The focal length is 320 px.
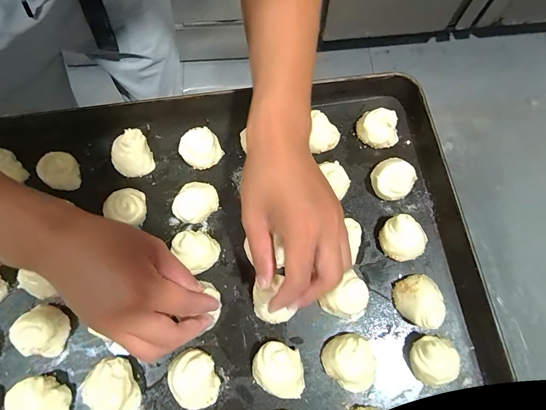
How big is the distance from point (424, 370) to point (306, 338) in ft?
0.345

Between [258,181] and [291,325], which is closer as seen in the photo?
[258,181]

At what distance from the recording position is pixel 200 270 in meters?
0.316

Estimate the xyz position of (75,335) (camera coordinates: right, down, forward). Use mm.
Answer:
(-193, 128, 313)

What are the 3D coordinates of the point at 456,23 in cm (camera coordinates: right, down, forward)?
(74.4, -73.7, 129.8)

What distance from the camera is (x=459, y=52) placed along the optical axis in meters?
1.522

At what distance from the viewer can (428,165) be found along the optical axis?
34.6 cm

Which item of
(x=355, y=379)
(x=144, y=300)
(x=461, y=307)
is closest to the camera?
(x=144, y=300)

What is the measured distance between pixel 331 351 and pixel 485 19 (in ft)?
4.976

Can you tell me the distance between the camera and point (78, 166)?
0.364m

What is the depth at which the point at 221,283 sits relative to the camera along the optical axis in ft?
1.066

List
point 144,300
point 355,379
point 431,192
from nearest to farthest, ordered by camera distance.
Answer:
1. point 144,300
2. point 355,379
3. point 431,192

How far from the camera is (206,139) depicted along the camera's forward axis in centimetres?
35.6

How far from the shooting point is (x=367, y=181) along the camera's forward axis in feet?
1.165

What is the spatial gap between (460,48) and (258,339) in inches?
68.96

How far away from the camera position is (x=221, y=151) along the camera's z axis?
1.202ft

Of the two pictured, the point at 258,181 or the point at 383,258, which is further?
the point at 383,258

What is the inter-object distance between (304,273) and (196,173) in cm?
19.1

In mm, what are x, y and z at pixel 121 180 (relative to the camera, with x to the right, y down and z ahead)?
(-173, -28, 364)

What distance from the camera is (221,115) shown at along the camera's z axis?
37.1 cm

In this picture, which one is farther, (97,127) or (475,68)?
(475,68)

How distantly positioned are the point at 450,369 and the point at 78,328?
348 millimetres

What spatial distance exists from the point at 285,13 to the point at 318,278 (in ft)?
0.723
